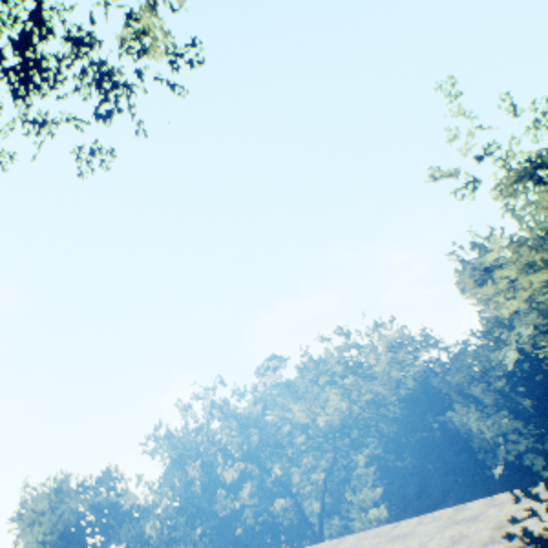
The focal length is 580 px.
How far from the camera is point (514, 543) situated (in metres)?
16.6

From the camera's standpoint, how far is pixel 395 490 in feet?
236

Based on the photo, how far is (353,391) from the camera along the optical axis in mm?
42639

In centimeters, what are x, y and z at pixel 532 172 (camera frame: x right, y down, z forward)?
(1102, -410, 2796)

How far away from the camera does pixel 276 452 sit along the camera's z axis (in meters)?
40.5

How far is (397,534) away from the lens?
75.7ft

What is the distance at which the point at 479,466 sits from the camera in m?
65.0

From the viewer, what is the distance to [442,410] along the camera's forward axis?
6989 centimetres

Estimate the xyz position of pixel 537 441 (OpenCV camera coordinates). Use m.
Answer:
(2.67, 1.75, 6.14)

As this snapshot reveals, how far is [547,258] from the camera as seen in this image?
29.1m

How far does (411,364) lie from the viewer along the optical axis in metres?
79.5

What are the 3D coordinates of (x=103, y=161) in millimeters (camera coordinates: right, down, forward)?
(-4583, -2901, 15749)
